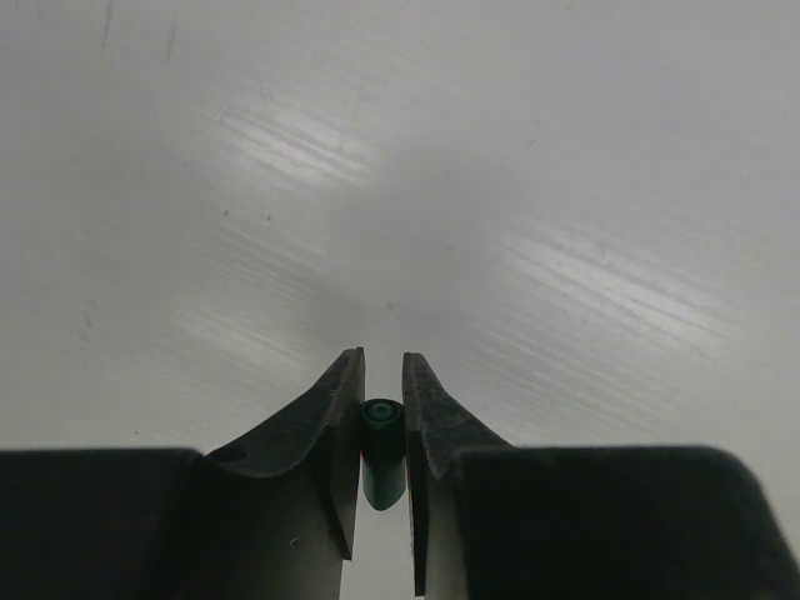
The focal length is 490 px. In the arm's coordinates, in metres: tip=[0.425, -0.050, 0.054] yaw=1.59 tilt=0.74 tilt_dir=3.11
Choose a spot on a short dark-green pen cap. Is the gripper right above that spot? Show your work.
Short dark-green pen cap: at (383, 450)
Spot straight below the gripper: (383, 333)
Gap right in the image ≈ 0.000 m
Gap up in the image ≈ -0.016 m
Image right, in the arm's axes = (cos(yaw), sin(yaw)) = (cos(1.59), sin(1.59)) = (-0.019, 1.000)
Image up, in the arm's axes = (-sin(yaw), cos(yaw)) = (-1.000, -0.019)
Move = gap right × image right + gap up × image up = 0.000 × (-0.019, 1.000) + (-0.016) × (-1.000, -0.019) = (0.016, 0.000) m
Goal = tip + move = (0.425, -0.050) + (0.016, 0.000) = (0.441, -0.050) m
Distance to move = √(0.016² + 0.000²) = 0.016 m
Lined up (within 0.02 m)? 0.016 < 0.02, so yes
